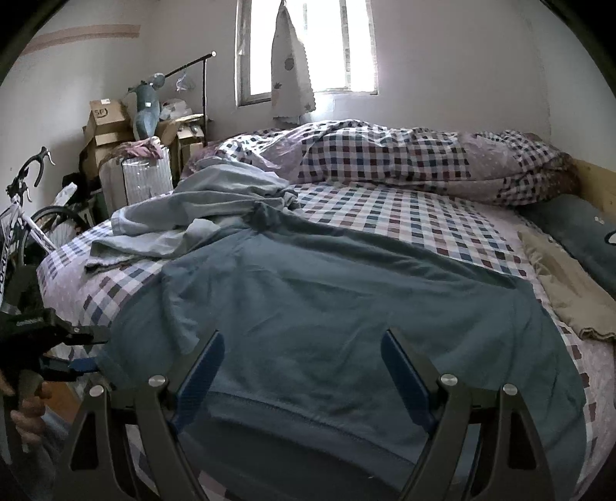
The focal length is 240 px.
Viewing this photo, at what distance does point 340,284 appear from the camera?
9.92 inches

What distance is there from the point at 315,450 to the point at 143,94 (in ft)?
6.376

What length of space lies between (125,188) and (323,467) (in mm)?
1422

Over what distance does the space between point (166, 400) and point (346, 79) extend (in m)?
1.632

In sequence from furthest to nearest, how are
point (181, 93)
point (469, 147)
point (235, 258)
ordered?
point (181, 93)
point (469, 147)
point (235, 258)

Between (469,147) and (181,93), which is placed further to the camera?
(181,93)

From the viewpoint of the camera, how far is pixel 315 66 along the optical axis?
1.107 m

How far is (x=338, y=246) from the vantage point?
1.110ft

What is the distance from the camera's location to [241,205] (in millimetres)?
436

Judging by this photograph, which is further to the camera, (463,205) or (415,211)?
(463,205)

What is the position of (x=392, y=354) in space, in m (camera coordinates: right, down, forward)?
(0.039, 0.038, 0.093)

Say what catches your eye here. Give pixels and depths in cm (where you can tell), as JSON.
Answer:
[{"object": "checked sheet", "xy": [424, 220], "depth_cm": 50.6}, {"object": "rolled checked duvet", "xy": [385, 154], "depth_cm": 75.1}, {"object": "pale blue-grey garment", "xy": [200, 208], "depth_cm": 43.7}, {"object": "beige cloth", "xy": [566, 285]}, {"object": "wooden headboard", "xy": [597, 181]}, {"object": "teal garment", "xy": [327, 316], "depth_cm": 21.0}]

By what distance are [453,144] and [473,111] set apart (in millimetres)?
566

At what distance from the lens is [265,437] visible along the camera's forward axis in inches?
4.88

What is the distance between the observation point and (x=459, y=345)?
17.3 cm

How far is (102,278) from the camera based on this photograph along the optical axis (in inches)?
11.43

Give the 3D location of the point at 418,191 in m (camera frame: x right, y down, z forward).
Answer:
(0.415, -0.277, 0.754)

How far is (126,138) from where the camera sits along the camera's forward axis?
1.137 m
